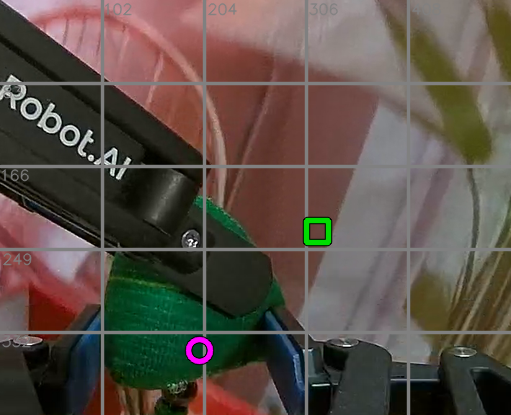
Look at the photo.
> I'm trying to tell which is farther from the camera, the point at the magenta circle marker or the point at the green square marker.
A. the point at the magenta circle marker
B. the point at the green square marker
B
